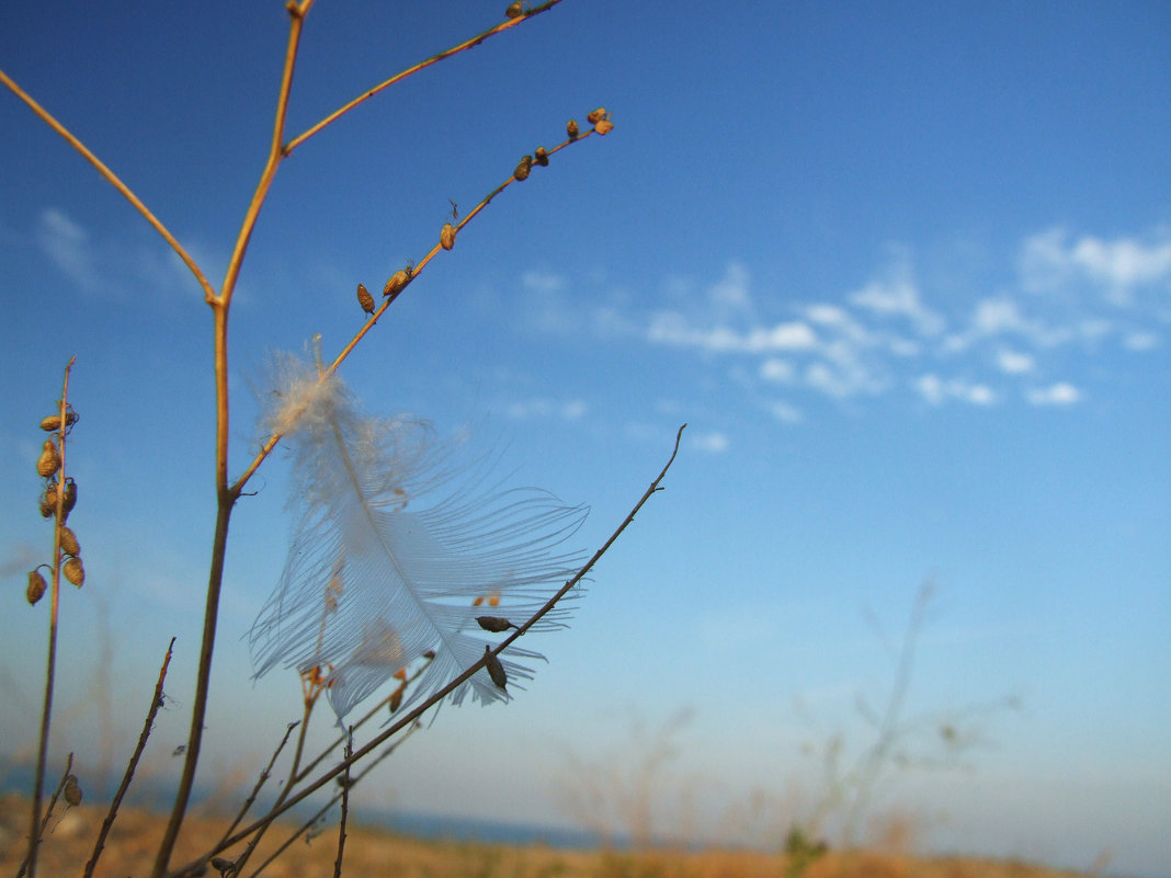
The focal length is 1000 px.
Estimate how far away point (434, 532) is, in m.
0.197
